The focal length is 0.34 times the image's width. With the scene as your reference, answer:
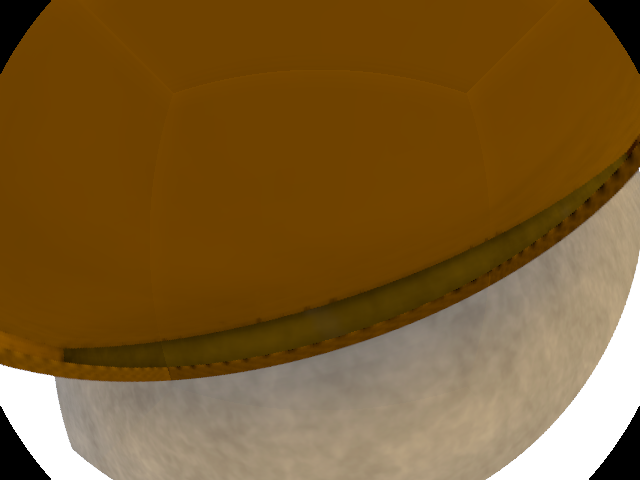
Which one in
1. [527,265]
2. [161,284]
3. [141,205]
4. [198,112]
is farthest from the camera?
[527,265]

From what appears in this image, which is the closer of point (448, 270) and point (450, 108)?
point (450, 108)

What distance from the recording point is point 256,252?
16.9 centimetres

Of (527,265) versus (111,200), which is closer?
(111,200)

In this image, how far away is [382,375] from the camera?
0.400 meters

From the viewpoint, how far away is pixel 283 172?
104mm

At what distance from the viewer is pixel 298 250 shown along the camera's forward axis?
0.188 meters

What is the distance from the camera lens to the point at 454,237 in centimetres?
32.0

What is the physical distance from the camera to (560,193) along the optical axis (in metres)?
0.393

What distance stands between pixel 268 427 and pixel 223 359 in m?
0.204

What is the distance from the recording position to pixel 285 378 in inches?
16.55

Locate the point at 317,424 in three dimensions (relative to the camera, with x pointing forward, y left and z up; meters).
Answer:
(0.365, 0.006, -0.415)

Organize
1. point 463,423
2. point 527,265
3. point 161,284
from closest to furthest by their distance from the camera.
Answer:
point 161,284, point 463,423, point 527,265

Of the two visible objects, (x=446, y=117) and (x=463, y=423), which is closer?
(x=446, y=117)

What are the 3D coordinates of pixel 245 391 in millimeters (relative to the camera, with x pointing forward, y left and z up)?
(411, 179, -363)

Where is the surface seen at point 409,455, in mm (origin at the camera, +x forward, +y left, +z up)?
(295, -210, -505)

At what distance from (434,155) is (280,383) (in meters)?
0.511

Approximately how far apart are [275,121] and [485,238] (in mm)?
585

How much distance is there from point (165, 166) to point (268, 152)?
4.8 cm

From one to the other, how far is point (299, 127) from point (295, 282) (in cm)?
21.2

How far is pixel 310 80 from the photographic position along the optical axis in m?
0.064

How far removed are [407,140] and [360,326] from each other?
432mm

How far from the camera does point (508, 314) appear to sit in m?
0.399
